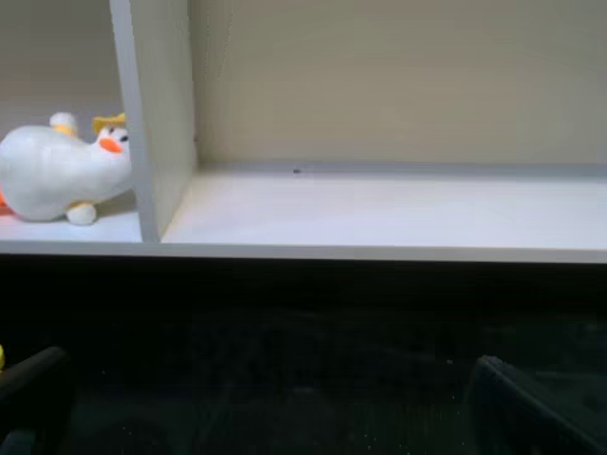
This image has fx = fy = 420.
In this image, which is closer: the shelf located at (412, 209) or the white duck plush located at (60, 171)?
the white duck plush

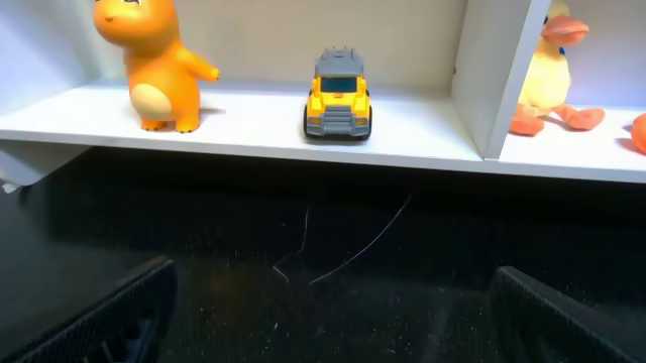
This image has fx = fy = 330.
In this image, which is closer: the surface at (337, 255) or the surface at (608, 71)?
the surface at (337, 255)

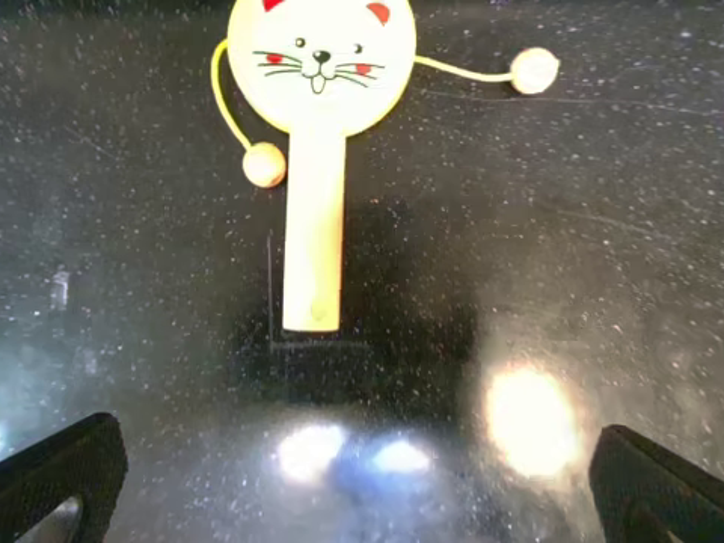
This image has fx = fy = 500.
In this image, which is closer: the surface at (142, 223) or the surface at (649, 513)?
the surface at (649, 513)

